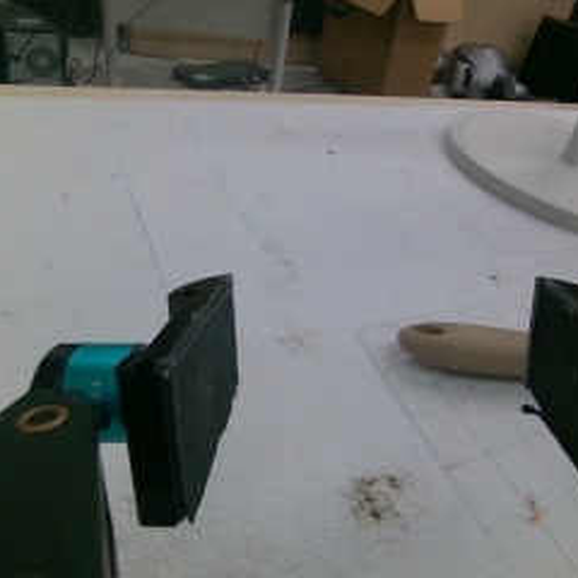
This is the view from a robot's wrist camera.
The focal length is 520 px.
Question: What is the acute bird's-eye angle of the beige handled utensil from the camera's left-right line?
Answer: roughly 12 degrees

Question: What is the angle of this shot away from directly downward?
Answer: roughly 52 degrees

